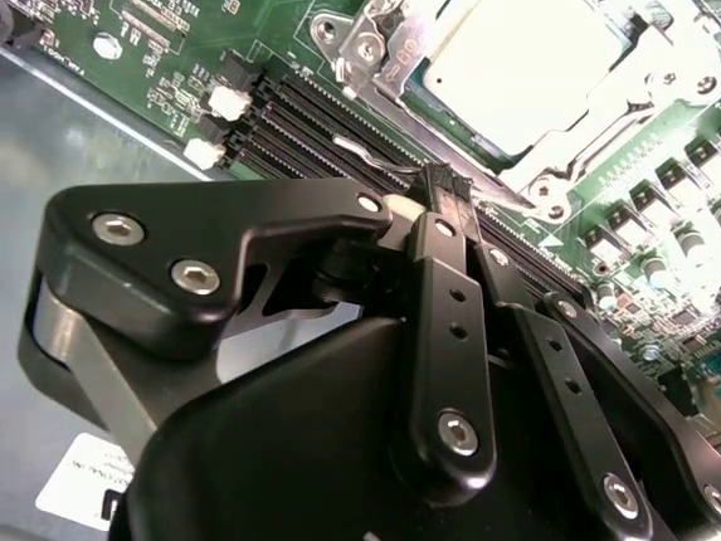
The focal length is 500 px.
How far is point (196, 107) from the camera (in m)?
0.166
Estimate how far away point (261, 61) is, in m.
0.153
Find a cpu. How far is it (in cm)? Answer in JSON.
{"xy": [527, 58], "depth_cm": 13.7}
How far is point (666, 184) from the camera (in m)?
0.160
